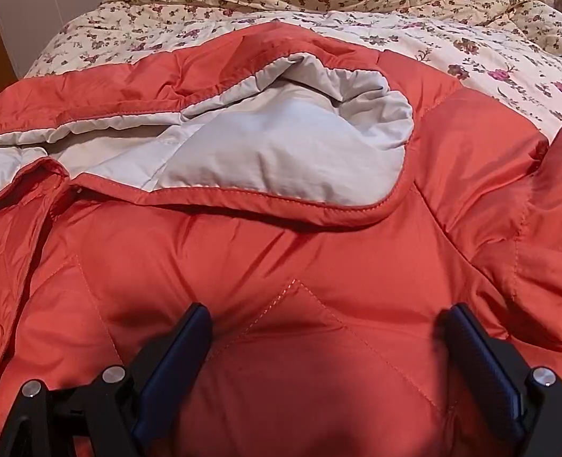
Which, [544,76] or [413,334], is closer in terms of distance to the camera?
[413,334]

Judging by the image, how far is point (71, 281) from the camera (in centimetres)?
11.6

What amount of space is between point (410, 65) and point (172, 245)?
0.582 ft

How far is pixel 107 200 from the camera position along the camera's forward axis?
143 mm

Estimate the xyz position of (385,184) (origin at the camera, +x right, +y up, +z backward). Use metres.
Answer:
(0.038, 0.016, -0.114)

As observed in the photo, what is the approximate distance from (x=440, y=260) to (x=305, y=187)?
54mm

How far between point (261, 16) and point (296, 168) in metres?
0.458

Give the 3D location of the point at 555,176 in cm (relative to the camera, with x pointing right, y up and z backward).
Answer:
(11.7, 2.3, -10.3)

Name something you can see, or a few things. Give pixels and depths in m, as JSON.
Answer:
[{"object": "large orange quilted jacket", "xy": [327, 240], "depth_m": 0.113}, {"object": "floral bedspread", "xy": [513, 70], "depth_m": 0.226}]

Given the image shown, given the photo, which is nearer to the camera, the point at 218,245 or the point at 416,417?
the point at 416,417

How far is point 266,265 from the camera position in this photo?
11.0 centimetres

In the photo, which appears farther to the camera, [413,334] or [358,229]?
[358,229]

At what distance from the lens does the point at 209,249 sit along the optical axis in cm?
11.8

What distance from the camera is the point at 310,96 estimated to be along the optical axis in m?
0.149

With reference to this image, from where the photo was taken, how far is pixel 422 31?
0.895 ft

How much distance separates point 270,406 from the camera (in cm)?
8.5

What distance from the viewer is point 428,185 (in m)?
0.120

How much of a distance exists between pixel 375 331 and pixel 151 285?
0.078 meters
